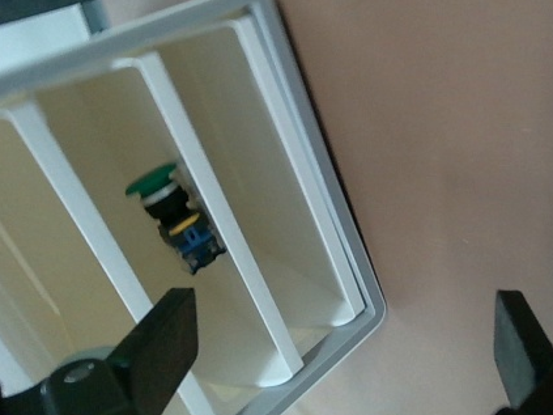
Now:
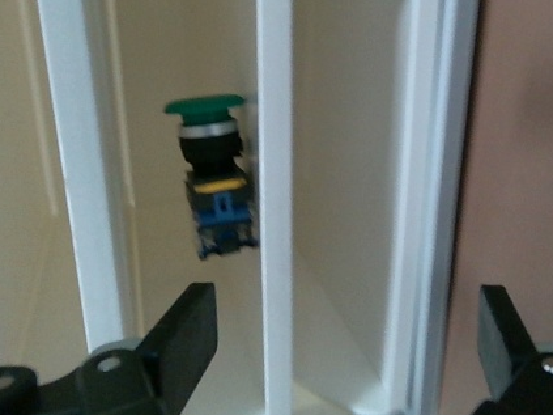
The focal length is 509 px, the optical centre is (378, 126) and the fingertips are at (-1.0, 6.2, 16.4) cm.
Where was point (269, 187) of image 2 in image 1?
[215, 211]
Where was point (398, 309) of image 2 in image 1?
[329, 248]
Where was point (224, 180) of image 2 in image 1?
[185, 219]
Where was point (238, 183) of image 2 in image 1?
[195, 218]
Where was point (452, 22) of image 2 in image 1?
[281, 67]
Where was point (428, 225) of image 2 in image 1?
[323, 190]
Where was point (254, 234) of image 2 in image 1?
[220, 245]
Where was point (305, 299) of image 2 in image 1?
[275, 276]
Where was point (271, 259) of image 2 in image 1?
[237, 255]
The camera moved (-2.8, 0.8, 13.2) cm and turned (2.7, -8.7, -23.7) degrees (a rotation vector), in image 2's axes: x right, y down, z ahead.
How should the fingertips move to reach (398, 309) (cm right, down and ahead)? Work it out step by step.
Same point in image 1: (329, 248)
Lens distortion: small
Without the rotation = (329, 248) rotated by (-2.7, 8.7, 23.7) degrees = (354, 257)
Parallax in y = 257 - 309 = -52 px
Pixels from centre = 257 - 126 = 131 px
Depth = (focal length · move down - pixels from centre · move ahead) / parallax = (509 · 0.8 - 131 · 13.2) / (-52) = (407.2 - 1729.2) / (-52) = -1322 / (-52) = 25.4 cm
Right of the camera = (x - centre x) · depth / focal length = (398 - 378) · 25.4 / 509 = 1.0 cm
Down from the camera = (y - centre y) · depth / focal length = (309 - 126) · 25.4 / 509 = 9.1 cm
From the fingertips = (right, down, depth) - fingertips = (1.0, 9.1, 25.4) - (-1.0, 6.2, 16.4) = (2.0, 2.9, 9.0) cm
If I closed now, would that point be between the fingertips? no
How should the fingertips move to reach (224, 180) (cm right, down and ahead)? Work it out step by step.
Same point in image 1: (185, 219)
Lens distortion: small, but there's too little parallax to triangulate reliably
Estimated depth ≈ 25.3 cm
Right of the camera = (x - centre x) · depth / focal length = (224 - 378) · 25.3 / 509 = -7.7 cm
Down from the camera = (y - centre y) · depth / focal length = (180 - 126) · 25.3 / 509 = 2.7 cm
From the fingertips = (right, down, depth) - fingertips = (-7.7, 2.7, 25.3) - (-1.0, 6.2, 16.4) = (-6.7, -3.5, 8.9) cm
If I closed now, would that point be between the fingertips? no
